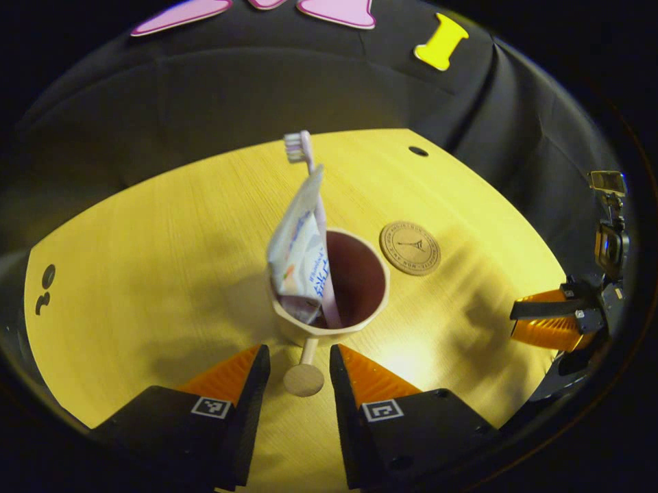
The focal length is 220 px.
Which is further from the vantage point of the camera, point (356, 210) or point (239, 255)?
point (356, 210)

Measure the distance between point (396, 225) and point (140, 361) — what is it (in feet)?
1.176

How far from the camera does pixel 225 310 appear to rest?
0.600 ft

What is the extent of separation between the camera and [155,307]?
0.535 ft

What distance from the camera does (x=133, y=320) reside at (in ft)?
0.479

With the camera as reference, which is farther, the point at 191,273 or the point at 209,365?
the point at 191,273

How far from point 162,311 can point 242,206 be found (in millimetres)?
173

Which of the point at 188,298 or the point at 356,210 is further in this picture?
the point at 356,210

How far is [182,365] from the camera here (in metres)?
0.139

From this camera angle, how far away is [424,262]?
26.3 centimetres

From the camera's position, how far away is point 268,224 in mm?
252

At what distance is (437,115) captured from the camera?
1.653 ft

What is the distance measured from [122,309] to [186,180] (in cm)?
23.2

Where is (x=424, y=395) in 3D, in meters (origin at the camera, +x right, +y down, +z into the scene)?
(0.044, 0.071, 0.067)

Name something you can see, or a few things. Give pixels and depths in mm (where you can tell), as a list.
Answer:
- cup (339, 300)
- round coaster (410, 248): 273 mm

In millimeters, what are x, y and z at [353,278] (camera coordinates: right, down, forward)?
(20, 28, 171)

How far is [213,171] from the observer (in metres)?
0.291

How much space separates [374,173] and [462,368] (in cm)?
36.0
